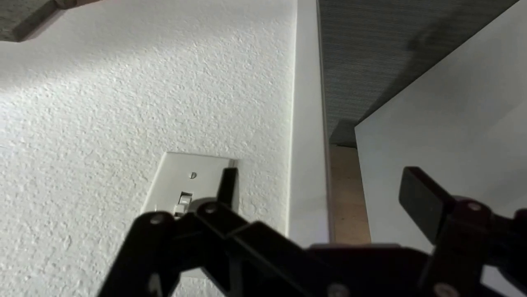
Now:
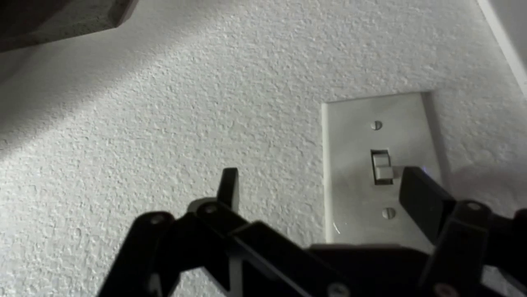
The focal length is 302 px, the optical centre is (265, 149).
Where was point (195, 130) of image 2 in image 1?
[57, 150]
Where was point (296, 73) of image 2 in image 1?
[156, 124]
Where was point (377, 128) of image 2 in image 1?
[192, 177]
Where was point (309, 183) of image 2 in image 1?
[131, 208]
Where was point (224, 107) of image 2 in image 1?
[89, 137]
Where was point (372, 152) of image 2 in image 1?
[182, 193]
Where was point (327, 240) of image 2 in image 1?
hidden
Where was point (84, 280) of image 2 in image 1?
out of view
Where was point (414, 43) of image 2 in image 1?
[243, 124]
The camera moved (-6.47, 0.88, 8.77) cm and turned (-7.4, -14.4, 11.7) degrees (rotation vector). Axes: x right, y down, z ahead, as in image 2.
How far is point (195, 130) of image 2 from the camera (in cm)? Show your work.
In image 1: (57, 150)
Lens distortion: small
With the camera's turn undone = (57, 150) rotated by (7.4, 14.4, -11.7) degrees = (154, 143)
Parallax in x = 154 − 195 = -41 px
Pixels from centre = 154 − 265 = -111 px
Depth = (focal length × move right − pixels from centre × move ahead) / parallax = (302 × (-6.47) − (-111) × 8.77) / (-41) = (-1953.94 − (-973.47)) / (-41) = -980.47 / (-41) = 23.9 cm
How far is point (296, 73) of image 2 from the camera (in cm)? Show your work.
In image 1: (156, 124)
Lens distortion: small
With the camera's turn undone = (156, 124) rotated by (7.4, 14.4, -11.7) degrees = (228, 101)
Parallax in x = 228 − 296 = -68 px
Pixels from centre = 228 − 265 = -37 px
Depth = (focal length × move right − pixels from centre × move ahead) / parallax = (302 × (-6.47) − (-37) × 8.77) / (-68) = (-1953.94 − (-324.49)) / (-68) = -1629.45 / (-68) = 24.0 cm
